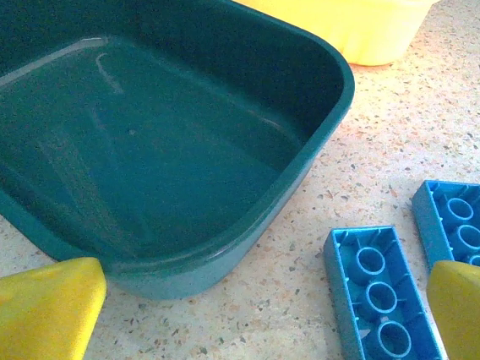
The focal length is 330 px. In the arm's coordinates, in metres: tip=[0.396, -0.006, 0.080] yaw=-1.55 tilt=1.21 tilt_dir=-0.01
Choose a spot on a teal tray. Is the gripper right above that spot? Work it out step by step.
Teal tray: pixel (328, 90)
Spot straight below the gripper: (252, 339)
Error right in the picture ≈ 0.036 m
Error up in the picture ≈ 0.112 m
Picture right, in the arm's axes = (cos(yaw), sin(yaw)) = (cos(-1.55), sin(-1.55)) = (0.021, -1.000)
Picture up, in the arm's axes = (-sin(yaw), cos(yaw)) = (1.000, 0.021)
Move = error right × picture right + error up × picture up = 0.036 × (0.021, -1.000) + 0.112 × (1.000, 0.021) = (0.113, -0.034) m
Target = tip + move = (0.396, -0.006) + (0.113, -0.034) = (0.509, -0.040) m
Length of the move = √(0.113² + (-0.034)²) = 0.118 m
Lined up (within 0.02 m)? 0.118 ≥ 0.02, so no
